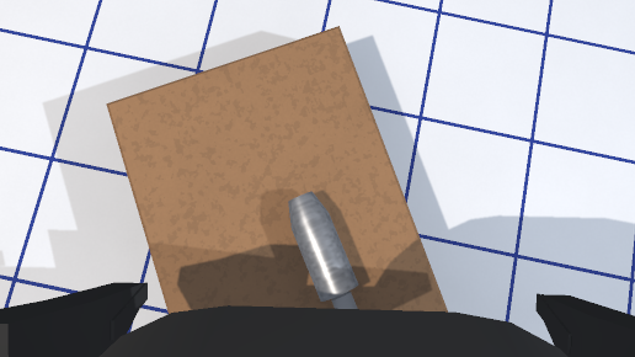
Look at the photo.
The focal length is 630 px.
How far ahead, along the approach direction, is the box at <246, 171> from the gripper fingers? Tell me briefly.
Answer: About 3.0 cm along the axis.
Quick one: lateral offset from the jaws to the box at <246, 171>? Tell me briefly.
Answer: 2.7 cm left, more or less.
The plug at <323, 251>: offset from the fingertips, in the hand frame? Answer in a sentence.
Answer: You'd move 0.5 cm left, 0.6 cm up and 1.5 cm forward.
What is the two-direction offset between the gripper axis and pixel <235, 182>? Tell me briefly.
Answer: Approximately 3.0 cm left and 2.1 cm up.
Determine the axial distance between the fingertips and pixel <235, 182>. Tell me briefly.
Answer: About 2.9 cm along the axis.
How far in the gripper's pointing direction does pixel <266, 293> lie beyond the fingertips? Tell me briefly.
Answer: Still 2.2 cm.
